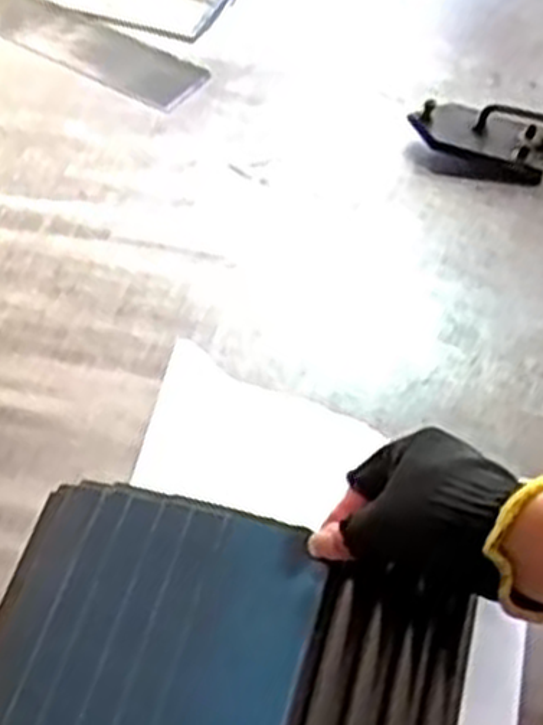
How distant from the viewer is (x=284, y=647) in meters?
0.59

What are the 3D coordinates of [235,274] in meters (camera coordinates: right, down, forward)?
(-0.027, -0.063, 0.821)

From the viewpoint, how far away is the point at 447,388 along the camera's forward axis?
2.473 feet

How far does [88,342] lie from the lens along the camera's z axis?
2.529 feet

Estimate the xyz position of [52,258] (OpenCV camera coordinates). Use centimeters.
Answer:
(-16.1, -7.6, 81.7)

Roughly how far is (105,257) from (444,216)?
0.26m

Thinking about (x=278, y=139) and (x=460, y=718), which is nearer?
(x=460, y=718)

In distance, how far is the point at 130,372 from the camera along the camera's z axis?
751 millimetres

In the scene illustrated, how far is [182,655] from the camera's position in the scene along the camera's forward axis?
0.59 meters

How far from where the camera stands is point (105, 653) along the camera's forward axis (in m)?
0.58

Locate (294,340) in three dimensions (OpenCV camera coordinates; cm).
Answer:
(1.5, -1.4, 78.8)

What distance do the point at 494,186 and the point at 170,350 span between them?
297 millimetres

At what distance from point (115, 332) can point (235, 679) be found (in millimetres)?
286

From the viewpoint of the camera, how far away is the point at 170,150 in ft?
2.96

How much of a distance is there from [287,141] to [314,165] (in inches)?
1.20

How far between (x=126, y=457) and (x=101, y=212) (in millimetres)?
229

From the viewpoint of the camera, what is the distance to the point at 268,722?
0.57 m

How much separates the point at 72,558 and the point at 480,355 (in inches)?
12.53

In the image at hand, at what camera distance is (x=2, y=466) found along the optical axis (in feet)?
2.29

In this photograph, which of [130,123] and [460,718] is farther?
[130,123]
